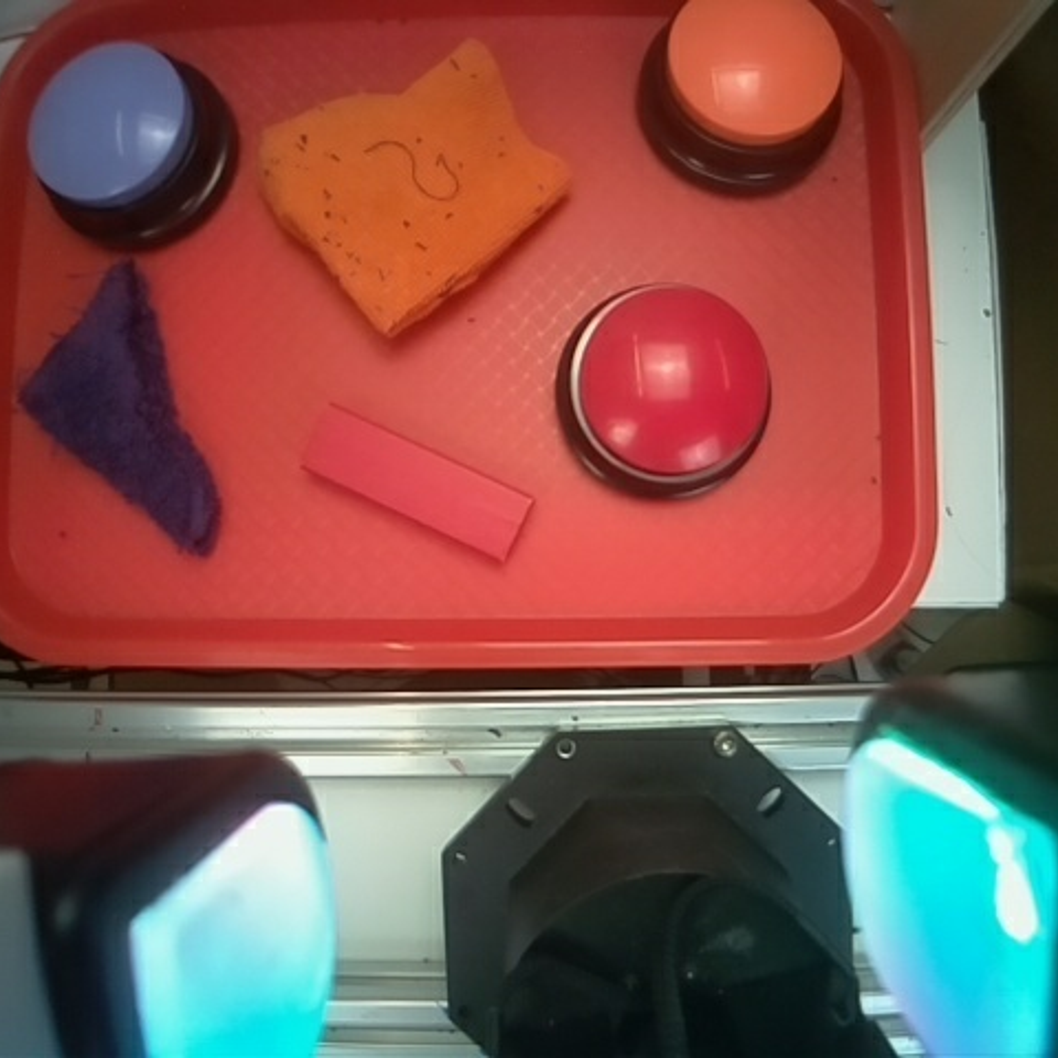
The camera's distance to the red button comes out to 26 cm.
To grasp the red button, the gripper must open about 7 cm.
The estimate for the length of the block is 9 cm.
